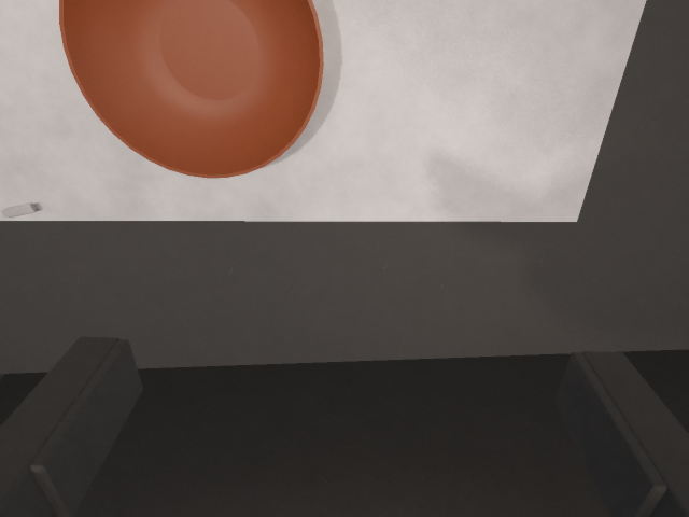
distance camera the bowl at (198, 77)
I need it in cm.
about 37.2 centimeters

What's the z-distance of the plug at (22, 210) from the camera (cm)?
about 43.4 centimeters

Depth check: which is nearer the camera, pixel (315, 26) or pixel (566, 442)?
pixel (315, 26)

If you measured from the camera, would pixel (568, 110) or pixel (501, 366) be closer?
pixel (568, 110)

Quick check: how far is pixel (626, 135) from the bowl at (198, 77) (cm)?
about 38.6 centimeters

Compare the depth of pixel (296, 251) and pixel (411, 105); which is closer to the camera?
pixel (411, 105)

